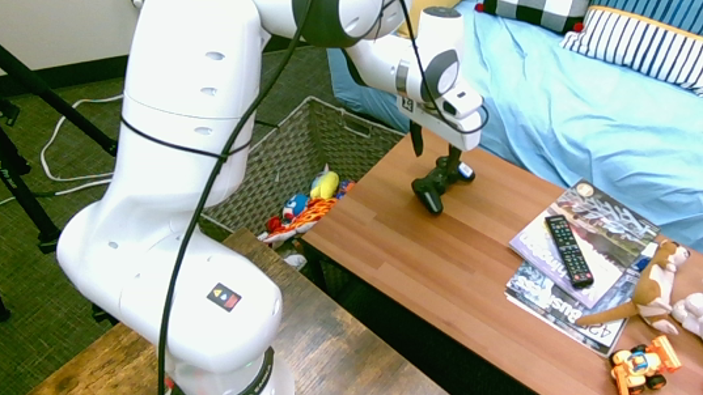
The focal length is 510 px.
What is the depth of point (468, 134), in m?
0.949
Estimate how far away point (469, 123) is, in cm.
94.3
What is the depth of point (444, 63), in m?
0.829
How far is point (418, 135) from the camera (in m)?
1.084
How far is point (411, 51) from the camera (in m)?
0.831
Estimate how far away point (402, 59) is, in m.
0.830
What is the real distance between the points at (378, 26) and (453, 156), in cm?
44.3
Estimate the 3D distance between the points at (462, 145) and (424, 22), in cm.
24.6
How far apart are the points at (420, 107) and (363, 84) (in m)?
0.170
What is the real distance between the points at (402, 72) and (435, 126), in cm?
20.7
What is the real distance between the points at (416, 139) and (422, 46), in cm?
29.5
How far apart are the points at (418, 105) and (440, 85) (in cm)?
19.2
